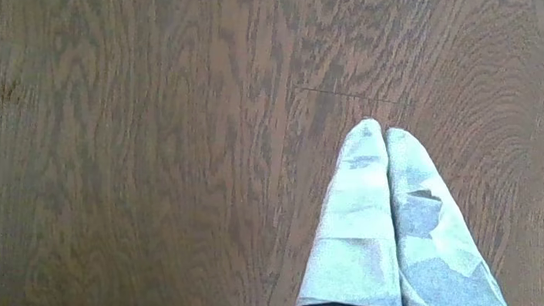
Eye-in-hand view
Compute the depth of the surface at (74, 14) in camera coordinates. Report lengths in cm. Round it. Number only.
54

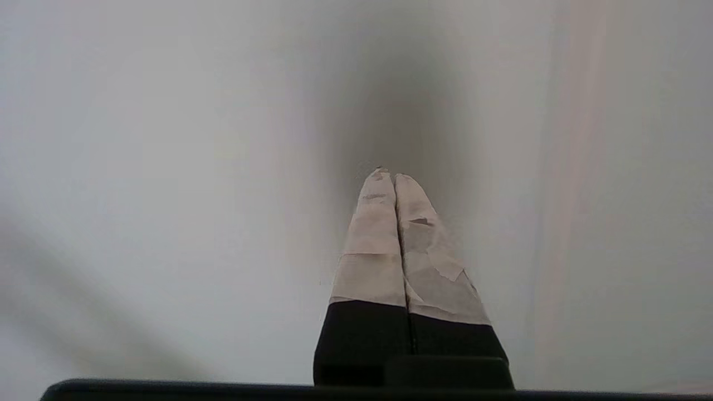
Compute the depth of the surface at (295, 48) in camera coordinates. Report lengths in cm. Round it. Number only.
23

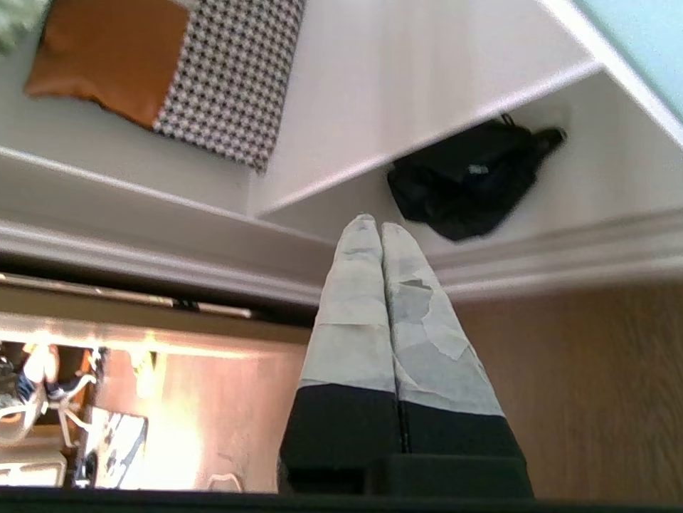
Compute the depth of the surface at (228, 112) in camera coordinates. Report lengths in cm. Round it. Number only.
82

